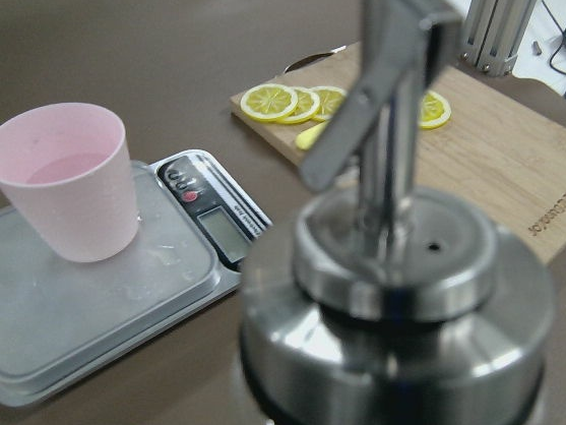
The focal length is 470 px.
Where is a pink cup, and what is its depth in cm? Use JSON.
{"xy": [79, 199], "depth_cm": 26.1}
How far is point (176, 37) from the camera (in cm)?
59.1
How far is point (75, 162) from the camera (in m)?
0.309
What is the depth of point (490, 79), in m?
0.550
